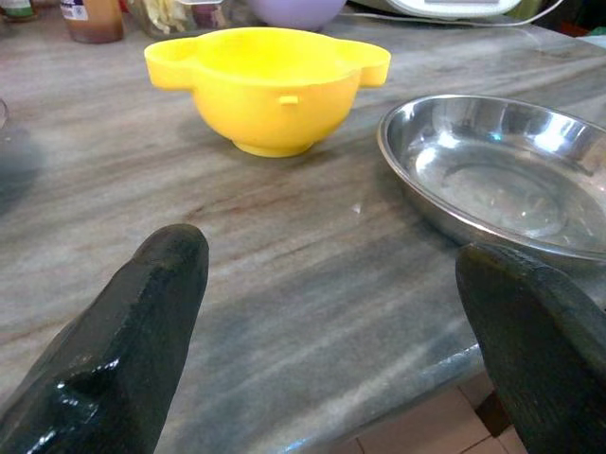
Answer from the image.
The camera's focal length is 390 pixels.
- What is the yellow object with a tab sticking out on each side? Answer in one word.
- Bowl
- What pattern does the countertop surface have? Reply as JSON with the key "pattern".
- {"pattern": "streaked grey and brown, like marble"}
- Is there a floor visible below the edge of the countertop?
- Yes, a bit of tiled floor shows below the edge of the countertop.
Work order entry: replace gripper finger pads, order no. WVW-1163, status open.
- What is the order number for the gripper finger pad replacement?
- Order no. WVW-1163
- Distance of the steel plate at (502, 174) relative to the yellow bowl at (270, 90)?
- That's roughly 6.0 in.
